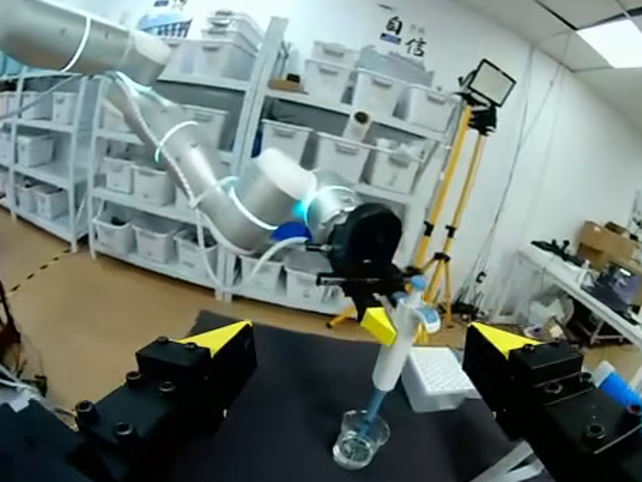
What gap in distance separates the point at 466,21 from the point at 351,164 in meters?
1.682

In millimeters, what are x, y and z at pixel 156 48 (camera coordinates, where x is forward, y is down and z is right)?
(408, -345, -324)

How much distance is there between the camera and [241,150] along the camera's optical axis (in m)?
1.598

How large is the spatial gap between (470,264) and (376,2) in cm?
234.5

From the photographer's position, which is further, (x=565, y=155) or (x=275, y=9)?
(x=565, y=155)

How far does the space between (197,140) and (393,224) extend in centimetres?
34.8

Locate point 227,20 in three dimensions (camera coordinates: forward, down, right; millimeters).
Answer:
(1321, -1252, -601)

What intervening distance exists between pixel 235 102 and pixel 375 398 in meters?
2.092

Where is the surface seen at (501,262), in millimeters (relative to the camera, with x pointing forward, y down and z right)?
(2390, 227, 1665)

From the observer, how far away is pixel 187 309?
1.722 meters

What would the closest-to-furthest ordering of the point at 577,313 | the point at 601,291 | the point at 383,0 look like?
1. the point at 601,291
2. the point at 383,0
3. the point at 577,313

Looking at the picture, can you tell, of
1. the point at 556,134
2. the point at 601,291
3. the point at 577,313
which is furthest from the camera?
the point at 577,313

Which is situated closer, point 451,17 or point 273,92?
point 273,92

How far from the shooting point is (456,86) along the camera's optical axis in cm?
190.7

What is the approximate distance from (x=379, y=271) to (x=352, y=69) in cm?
155.7

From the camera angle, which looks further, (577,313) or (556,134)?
(577,313)

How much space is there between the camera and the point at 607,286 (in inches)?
51.44

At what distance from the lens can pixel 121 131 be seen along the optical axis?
156.5 centimetres

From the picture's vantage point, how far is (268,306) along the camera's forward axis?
1999mm

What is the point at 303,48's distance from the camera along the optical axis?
6.019ft

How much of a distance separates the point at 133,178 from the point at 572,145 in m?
3.775

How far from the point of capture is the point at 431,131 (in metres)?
1.541

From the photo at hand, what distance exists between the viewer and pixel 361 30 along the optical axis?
1783mm
